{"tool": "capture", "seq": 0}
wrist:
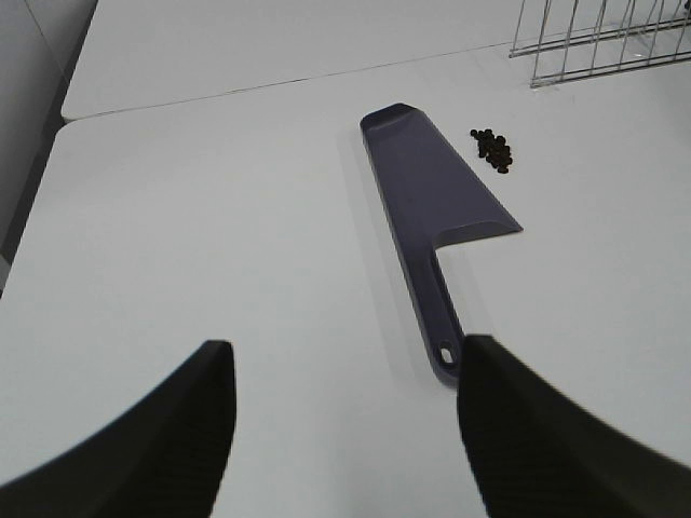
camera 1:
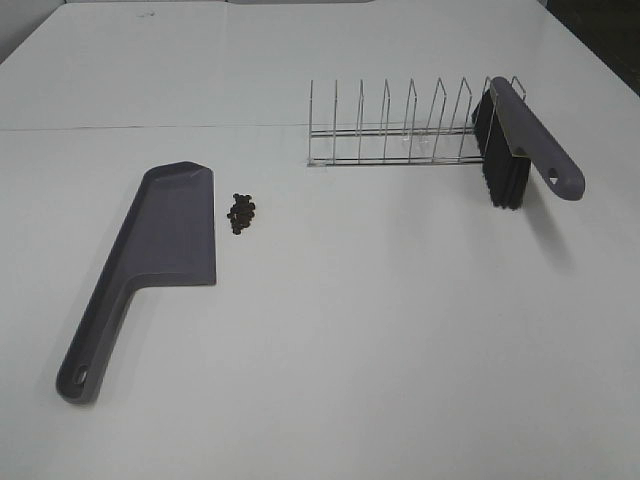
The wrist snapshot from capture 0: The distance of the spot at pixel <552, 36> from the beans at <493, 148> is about 243 millimeters.
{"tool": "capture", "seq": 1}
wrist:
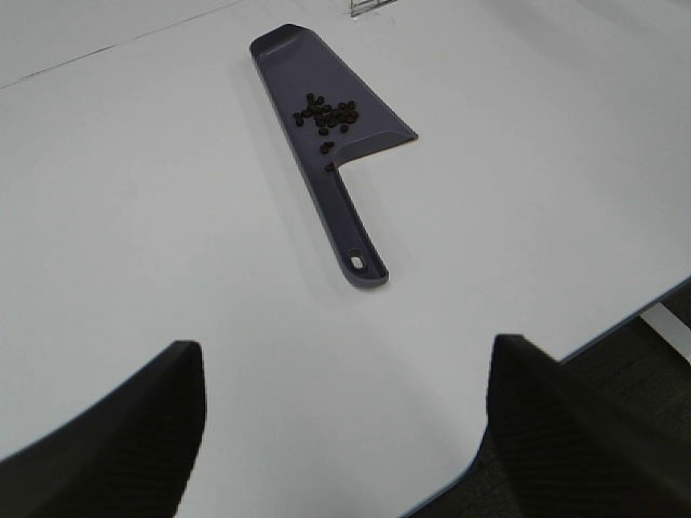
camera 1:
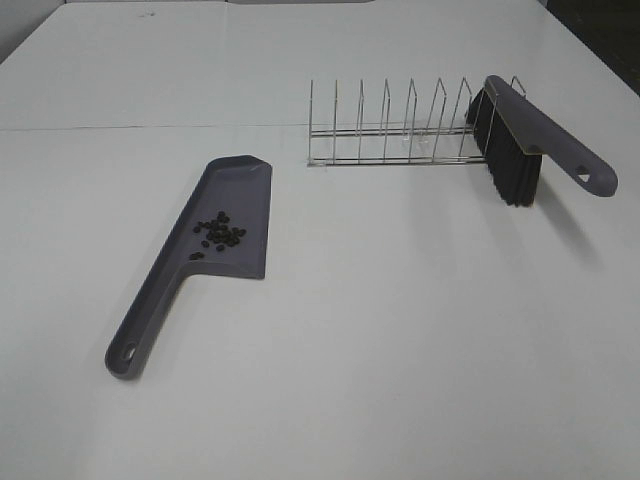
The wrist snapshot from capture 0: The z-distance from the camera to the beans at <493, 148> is 563 millimeters.
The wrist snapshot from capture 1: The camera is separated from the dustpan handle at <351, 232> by 425 millimeters.
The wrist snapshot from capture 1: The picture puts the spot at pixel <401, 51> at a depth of 569 millimeters.
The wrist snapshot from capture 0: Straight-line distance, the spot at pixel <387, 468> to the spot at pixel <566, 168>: 344 millimeters.
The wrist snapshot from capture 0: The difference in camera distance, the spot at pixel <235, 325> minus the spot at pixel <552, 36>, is -257 millimeters.
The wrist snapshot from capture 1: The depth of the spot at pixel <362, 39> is 586 millimeters.
